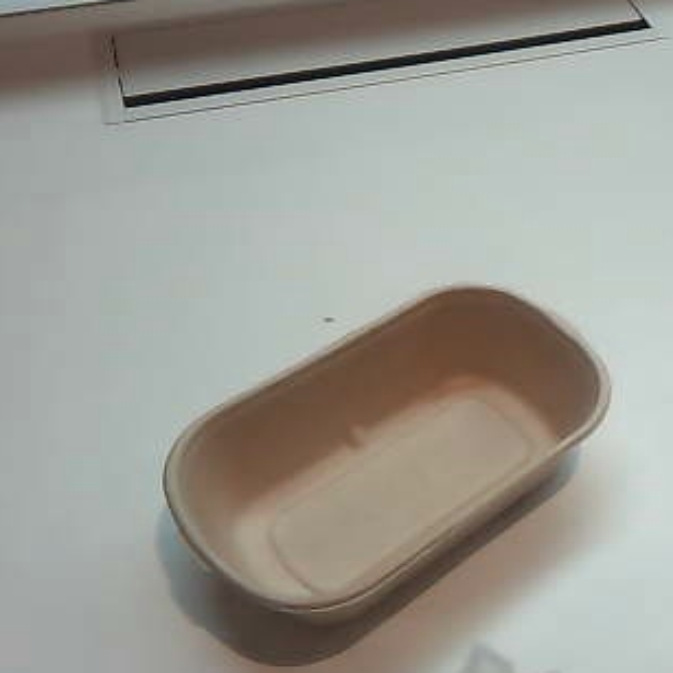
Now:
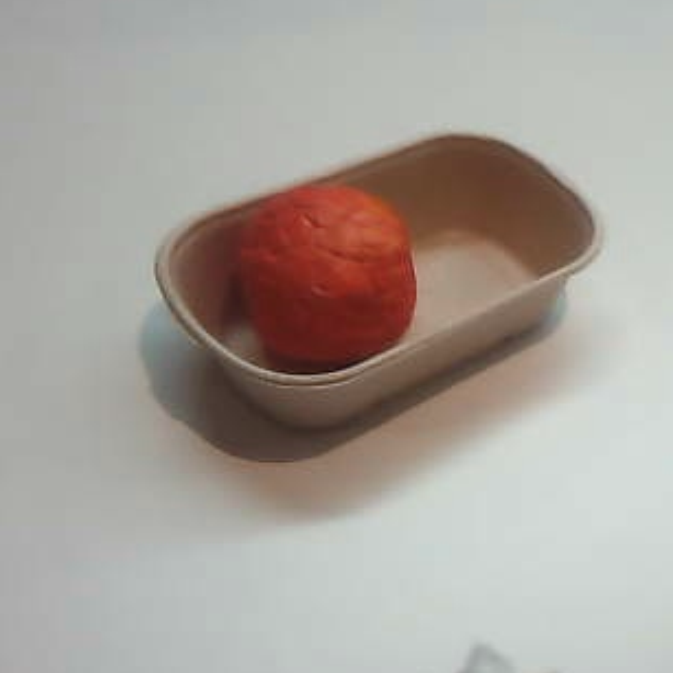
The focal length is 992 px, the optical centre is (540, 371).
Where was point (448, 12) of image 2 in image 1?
[443, 120]
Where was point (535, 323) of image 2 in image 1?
[550, 476]
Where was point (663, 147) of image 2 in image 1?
[668, 254]
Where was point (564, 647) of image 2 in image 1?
out of view
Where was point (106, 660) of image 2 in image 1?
out of view
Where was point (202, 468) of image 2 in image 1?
out of view
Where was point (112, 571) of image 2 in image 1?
out of view
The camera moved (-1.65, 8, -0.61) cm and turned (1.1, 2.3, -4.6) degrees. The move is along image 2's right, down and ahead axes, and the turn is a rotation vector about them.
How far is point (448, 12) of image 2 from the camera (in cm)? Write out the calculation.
In image 1: (443, 120)
Lens distortion: small
With the camera's turn undone = (443, 120) rotated by (-1.1, -2.3, 4.6) degrees = (423, 131)
Disparity in y = 131 - 12 = 119 px
Pixels from centre = 131 - 371 = -240 px
Depth = (focal length * move down - pixels from centre * move ahead) / disparity = (992 * 8 - (-240) * (-0.61)) / 119 = (7936 - 146.4) / 119 = 7789.6 / 119 = 65.5 cm
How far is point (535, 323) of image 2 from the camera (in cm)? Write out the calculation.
In image 1: (550, 476)
Lens distortion: small
With the camera's turn undone = (550, 476) rotated by (-1.1, -2.3, 4.6) degrees = (501, 494)
Disparity in y = 494 - 323 = 171 px
Pixels from centre = 494 - 371 = 123 px
Depth = (focal length * move down - pixels from centre * move ahead) / disparity = (992 * 8 - 123 * (-0.61)) / 171 = (7936 - (-75.03)) / 171 = 8011.03 / 171 = 46.8 cm
